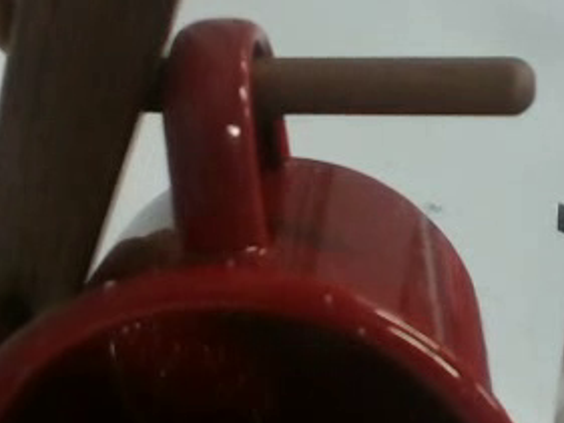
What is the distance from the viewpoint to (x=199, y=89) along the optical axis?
192 mm

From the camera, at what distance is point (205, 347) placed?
26.5 cm

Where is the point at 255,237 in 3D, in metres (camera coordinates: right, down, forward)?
(-0.004, 0.004, 0.192)

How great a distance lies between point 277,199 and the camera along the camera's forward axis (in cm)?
21.0

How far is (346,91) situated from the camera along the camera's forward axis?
192 mm

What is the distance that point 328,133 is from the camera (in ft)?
1.88

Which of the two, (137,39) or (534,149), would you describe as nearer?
(137,39)

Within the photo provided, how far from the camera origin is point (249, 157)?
0.19 m

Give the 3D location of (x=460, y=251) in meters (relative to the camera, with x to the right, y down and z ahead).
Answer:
(0.083, 0.019, 0.557)

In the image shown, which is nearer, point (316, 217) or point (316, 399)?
point (316, 217)

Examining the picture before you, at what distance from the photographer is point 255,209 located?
193 millimetres

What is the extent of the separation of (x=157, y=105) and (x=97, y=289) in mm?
36

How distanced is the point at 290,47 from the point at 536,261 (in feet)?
0.52

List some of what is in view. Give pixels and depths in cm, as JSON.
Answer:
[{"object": "horizontal peg", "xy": [404, 87], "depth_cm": 18.9}]

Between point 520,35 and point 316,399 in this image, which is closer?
point 316,399

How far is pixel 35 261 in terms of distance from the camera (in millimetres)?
232

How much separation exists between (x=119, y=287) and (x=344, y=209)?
0.05m

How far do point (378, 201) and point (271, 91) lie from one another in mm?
42
